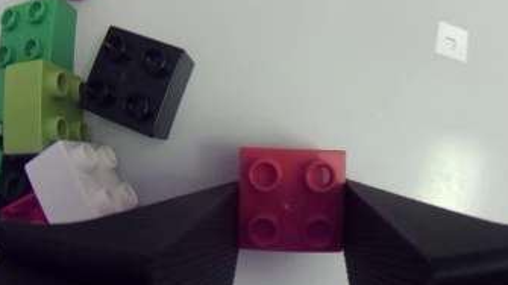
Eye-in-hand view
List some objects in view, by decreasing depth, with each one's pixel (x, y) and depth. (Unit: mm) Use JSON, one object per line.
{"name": "black toy brick", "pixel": [137, 82], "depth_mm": 107}
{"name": "lime green toy brick", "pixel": [41, 108], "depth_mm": 91}
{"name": "white toy brick", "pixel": [72, 181], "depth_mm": 87}

